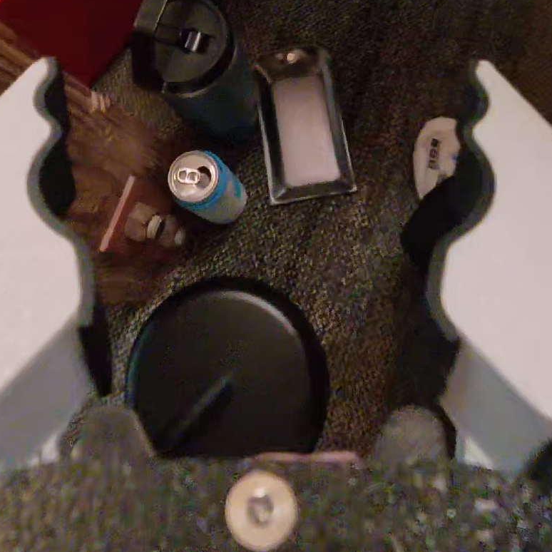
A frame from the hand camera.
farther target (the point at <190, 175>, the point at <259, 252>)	The point at <259, 252>
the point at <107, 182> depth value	0.52 m
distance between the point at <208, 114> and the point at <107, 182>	0.13 m
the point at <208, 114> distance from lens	0.58 m
